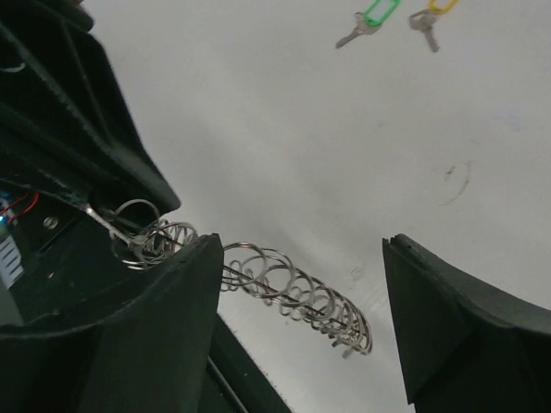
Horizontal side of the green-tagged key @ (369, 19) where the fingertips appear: left
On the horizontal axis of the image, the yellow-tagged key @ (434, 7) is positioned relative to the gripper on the right.
